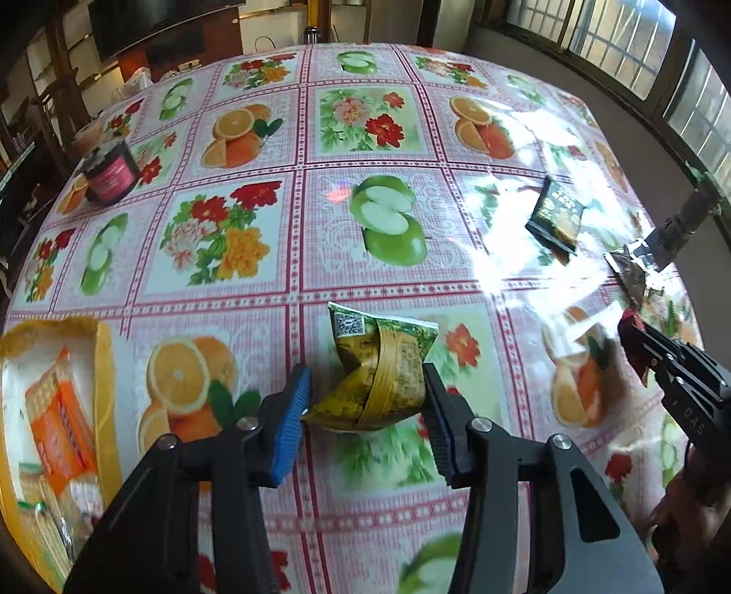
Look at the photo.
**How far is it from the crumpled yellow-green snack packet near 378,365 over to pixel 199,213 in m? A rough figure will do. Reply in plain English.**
Measured point to point, the crumpled yellow-green snack packet near 378,365 and pixel 199,213 are 0.18 meters apart.

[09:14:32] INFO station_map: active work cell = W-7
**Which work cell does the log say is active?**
Work cell W-7

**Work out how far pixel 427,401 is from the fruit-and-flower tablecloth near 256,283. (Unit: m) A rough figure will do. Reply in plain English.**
As the crow flies, pixel 427,401 to the fruit-and-flower tablecloth near 256,283 is 0.12 meters.

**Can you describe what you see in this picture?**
A gripper's two dark jaws are around a crumpled yellow-green packet on a table with a fruit-and-flower tablecloth, with a few other packets, a jar and a yellow-edged container nearby.

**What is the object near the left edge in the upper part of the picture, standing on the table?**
It is a dark jar with a pink label.

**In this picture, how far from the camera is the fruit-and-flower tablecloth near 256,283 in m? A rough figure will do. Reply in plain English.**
The fruit-and-flower tablecloth near 256,283 is at a depth of 0.16 meters.

